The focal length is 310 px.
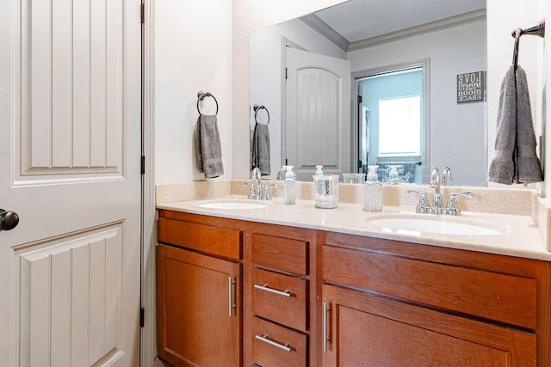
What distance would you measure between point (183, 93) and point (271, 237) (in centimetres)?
102

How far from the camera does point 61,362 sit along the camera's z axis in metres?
1.12

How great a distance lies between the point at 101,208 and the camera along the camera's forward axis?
1281 mm

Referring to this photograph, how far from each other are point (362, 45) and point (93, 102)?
4.18ft

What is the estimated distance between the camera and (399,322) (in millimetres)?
875

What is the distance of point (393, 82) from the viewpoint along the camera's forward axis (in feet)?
4.89

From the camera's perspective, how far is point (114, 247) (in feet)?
4.45

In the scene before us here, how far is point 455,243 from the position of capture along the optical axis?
2.58ft

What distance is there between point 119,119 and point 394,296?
128 cm

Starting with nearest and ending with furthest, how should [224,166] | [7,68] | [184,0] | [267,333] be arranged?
1. [7,68]
2. [267,333]
3. [184,0]
4. [224,166]

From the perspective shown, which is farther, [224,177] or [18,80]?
[224,177]

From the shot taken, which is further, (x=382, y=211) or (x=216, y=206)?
(x=216, y=206)

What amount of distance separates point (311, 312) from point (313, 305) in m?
0.03

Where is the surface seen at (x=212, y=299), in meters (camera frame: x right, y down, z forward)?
(-0.27, 0.50, 1.34)

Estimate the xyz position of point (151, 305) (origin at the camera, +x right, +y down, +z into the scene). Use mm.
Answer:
(-607, 601, 1535)

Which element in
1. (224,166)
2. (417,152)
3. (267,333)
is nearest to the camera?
(267,333)

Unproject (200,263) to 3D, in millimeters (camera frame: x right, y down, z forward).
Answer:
(-335, 356, 1388)

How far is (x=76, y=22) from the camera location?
3.75 feet

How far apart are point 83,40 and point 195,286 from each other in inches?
43.1

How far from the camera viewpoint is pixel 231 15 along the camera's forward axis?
81.1 inches

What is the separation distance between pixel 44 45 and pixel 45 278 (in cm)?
78

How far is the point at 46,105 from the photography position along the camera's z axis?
1.06 metres

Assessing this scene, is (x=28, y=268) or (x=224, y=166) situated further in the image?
(x=224, y=166)
